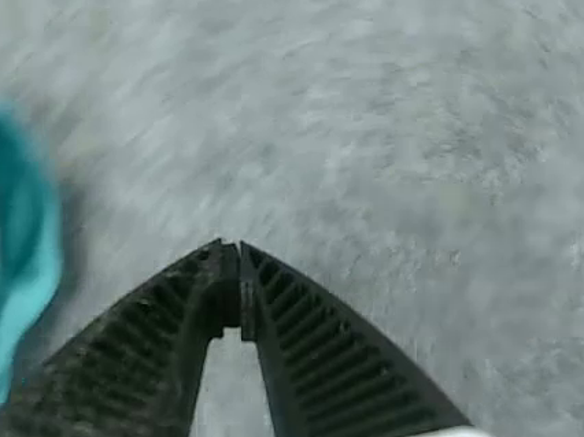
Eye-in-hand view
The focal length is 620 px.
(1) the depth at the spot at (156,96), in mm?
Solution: 193mm
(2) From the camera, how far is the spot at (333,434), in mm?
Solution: 86mm
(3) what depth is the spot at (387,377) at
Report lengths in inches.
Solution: 3.7in
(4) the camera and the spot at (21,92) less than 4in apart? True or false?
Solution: False
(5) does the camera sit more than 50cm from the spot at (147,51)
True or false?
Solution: False
